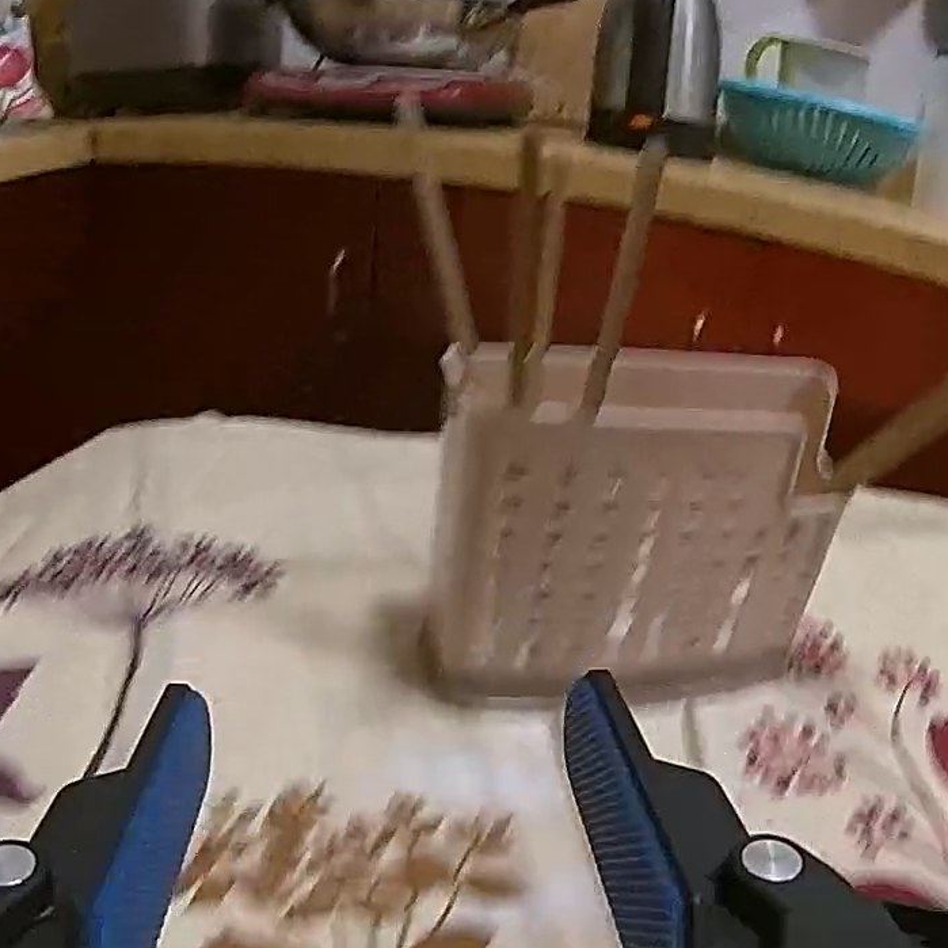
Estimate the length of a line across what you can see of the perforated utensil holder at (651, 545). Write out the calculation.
Actual size ≈ 15.1 cm
Opposite edges: (635, 691), (644, 350)
Size in the image = sqrt((644 - 635)^2 + (691 - 350)^2) = 341 px
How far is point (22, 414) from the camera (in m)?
0.866
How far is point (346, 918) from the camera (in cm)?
26.2
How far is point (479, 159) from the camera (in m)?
0.719
